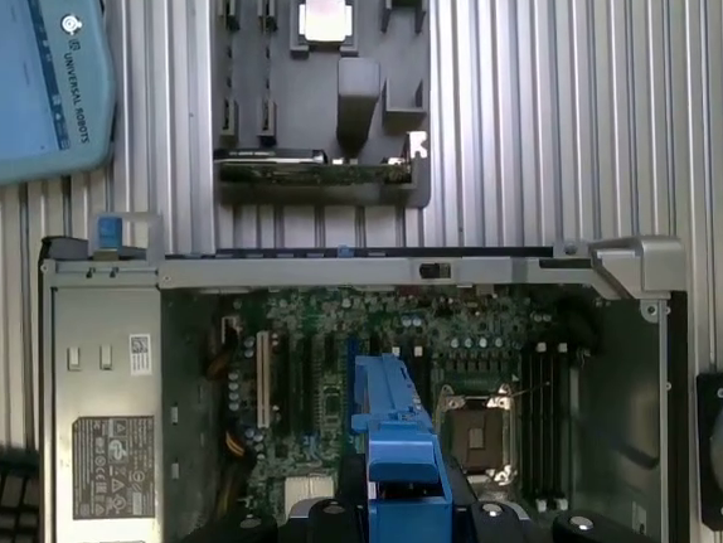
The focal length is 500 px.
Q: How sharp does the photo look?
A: The photo is a little soft and grainy, though the main parts are still clear.
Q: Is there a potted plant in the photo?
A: No, there isn't.
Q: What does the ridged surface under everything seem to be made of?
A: Bare metal, likely aluminum
Q: ok so point (22, 88) and point (253, 525), which one is further away from the camera in this shot
A: Point (22, 88).
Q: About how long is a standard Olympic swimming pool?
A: A standard Olympic swimming pool is 50 meters long.
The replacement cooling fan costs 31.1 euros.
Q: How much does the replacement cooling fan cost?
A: The replacement cooling fan costs 31.1 euros.
